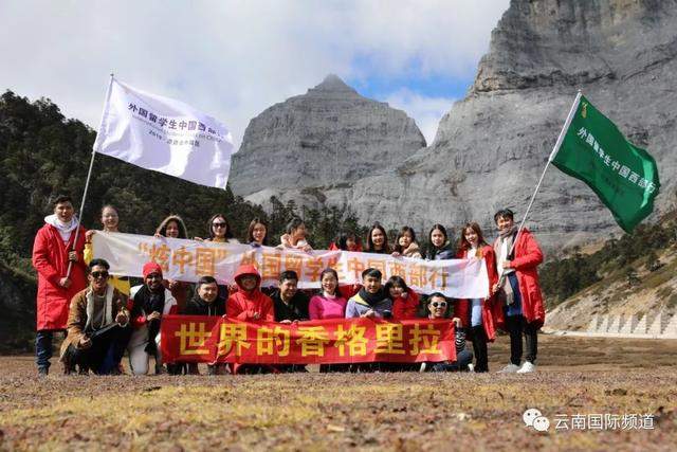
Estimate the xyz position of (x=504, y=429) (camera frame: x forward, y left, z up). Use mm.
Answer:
(4414, -981, -1203)

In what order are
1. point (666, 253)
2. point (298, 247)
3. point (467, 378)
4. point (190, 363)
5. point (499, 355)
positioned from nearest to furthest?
point (467, 378) < point (190, 363) < point (298, 247) < point (499, 355) < point (666, 253)

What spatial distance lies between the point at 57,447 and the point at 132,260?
6.36 metres

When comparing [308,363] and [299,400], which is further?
[308,363]

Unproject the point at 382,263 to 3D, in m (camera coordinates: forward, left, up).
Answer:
(10.99, -0.65, -0.55)

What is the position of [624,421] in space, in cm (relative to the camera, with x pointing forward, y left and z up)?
(468, -180, -123)

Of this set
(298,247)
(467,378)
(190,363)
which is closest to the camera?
(467,378)

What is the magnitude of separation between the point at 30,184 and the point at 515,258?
38415 mm

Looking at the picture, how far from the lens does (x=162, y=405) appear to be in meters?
5.40

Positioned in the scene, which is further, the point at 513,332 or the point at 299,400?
the point at 513,332

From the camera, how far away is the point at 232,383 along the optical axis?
7.12 m

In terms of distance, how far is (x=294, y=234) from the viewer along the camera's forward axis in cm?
1137

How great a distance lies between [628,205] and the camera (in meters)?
11.3

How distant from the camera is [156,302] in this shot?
9.49 metres

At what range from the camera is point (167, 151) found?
36.4 feet

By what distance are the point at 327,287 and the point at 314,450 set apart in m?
6.34

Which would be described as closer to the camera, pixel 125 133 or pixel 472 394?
pixel 472 394

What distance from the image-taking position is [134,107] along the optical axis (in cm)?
1094

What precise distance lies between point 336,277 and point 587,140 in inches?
174

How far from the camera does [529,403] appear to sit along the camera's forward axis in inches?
216

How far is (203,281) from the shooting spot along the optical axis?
976cm

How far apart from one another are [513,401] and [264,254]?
5826 millimetres

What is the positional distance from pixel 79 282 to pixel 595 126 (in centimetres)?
781
